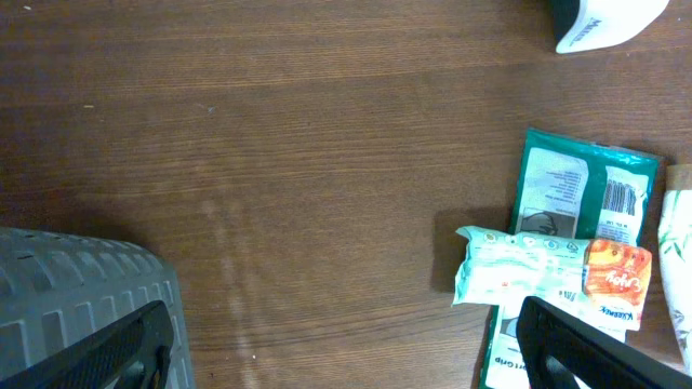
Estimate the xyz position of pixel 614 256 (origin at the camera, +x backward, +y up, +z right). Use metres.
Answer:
(-0.326, -0.058, 0.251)

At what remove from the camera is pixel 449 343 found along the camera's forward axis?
353 millimetres

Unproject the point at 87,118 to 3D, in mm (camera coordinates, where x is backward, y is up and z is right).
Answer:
(-368, 82, -276)

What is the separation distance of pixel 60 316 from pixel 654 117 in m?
0.545

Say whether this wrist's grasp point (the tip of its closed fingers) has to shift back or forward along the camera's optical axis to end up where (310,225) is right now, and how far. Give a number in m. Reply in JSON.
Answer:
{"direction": "forward", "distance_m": 0.267}

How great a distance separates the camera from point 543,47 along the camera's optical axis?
1.271ft

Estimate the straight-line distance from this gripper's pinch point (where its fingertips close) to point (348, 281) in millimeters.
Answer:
267

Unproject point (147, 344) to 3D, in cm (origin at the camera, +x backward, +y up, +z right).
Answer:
(-8.3, -3.6, -4.8)

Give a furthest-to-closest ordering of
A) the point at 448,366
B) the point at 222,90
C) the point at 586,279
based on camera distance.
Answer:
the point at 222,90
the point at 448,366
the point at 586,279

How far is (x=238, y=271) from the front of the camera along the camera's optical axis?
355 millimetres

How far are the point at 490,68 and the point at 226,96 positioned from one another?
288 millimetres

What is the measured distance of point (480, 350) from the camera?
35.3cm

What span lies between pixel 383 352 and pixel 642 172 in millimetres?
326

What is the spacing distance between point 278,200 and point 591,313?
0.321m

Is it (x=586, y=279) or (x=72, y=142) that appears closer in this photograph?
(x=586, y=279)

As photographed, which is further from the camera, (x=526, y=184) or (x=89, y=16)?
(x=89, y=16)

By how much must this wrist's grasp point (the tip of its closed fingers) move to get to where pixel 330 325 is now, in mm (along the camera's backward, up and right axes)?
(-256, -97, -16)

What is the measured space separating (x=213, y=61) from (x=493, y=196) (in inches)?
13.10

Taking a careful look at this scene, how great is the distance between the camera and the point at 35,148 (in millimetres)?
363

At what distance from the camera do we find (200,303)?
351 millimetres

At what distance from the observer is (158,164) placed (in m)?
0.365

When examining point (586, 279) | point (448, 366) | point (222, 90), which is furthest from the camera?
point (222, 90)

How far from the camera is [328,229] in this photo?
362mm

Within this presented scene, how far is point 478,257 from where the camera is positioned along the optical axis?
0.328 m

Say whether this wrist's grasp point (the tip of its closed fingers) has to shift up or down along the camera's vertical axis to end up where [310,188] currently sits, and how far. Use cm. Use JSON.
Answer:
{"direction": "up", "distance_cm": 4.1}

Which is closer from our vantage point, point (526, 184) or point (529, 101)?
point (526, 184)

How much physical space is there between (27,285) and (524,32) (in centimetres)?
47.1
